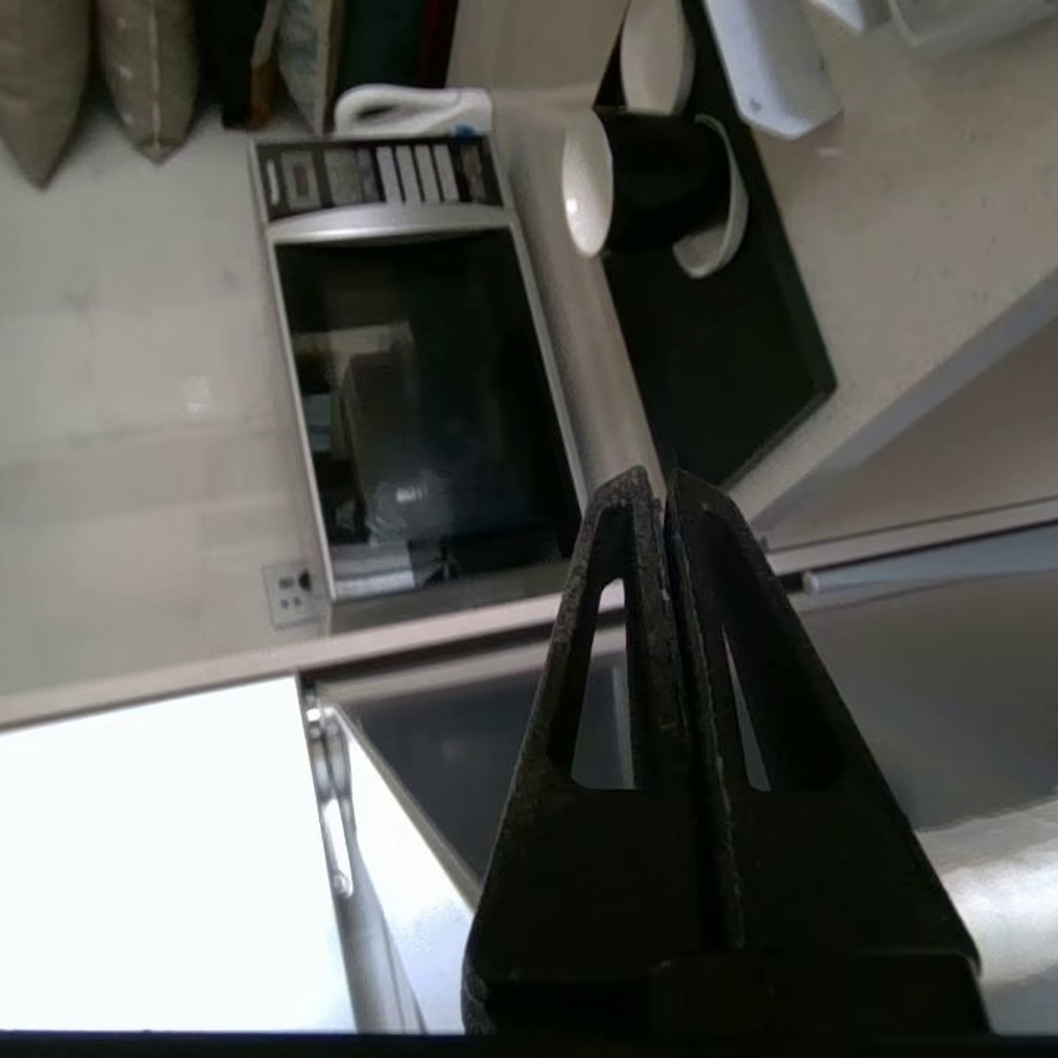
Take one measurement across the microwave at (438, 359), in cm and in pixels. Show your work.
Physical size ≈ 26.7 cm
Edges: (294, 386), (549, 340)
Apparent size = √((549 - 294)² + (386 - 340)²) = 259 px
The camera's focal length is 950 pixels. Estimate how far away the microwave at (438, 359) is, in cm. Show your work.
Depth = focal length × physical size / apparent size = 950 × 26.7 / 259 = 97.9 cm
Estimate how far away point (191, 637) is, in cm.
127.7
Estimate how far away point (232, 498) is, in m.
1.349
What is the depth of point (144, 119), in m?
1.435
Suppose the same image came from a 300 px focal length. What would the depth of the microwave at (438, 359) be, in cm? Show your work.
Depth = focal length × physical size / apparent size = 300 × 26.7 / 259 = 30.9 cm
